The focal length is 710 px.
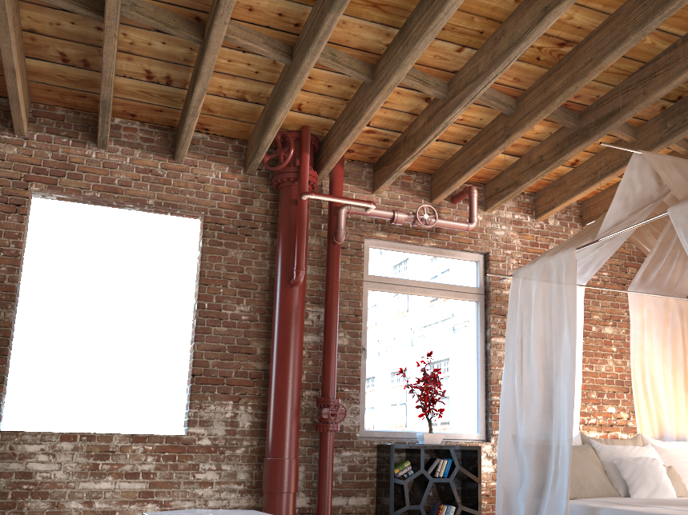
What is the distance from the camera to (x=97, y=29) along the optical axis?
478cm

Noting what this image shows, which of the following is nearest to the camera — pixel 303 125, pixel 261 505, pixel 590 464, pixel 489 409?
pixel 590 464

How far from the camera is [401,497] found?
5.64 m

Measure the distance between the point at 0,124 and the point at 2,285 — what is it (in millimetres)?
1244

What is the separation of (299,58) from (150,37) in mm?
1016

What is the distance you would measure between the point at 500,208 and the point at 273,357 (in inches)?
110

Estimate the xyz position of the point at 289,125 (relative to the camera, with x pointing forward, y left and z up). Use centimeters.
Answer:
(591, 45, 108)

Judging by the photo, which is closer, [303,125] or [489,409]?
[303,125]

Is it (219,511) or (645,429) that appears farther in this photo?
(645,429)

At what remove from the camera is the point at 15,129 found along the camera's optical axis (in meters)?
5.49

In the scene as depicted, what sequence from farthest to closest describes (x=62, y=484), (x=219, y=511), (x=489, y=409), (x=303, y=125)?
(x=489, y=409) > (x=303, y=125) > (x=62, y=484) > (x=219, y=511)

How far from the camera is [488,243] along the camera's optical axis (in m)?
6.79

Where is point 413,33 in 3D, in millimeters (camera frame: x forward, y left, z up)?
(4435, -428, 1379)

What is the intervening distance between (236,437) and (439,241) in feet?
8.42

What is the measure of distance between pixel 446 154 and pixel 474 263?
1130 mm

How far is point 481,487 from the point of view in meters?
6.15

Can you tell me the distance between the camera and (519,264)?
6857 millimetres

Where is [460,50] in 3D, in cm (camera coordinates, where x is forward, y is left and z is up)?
(487, -79, 141)

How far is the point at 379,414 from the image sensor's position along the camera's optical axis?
6.09 metres

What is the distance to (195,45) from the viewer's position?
492 centimetres

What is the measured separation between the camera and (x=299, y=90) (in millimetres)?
4902

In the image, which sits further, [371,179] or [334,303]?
[371,179]

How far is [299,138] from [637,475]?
3.69 metres
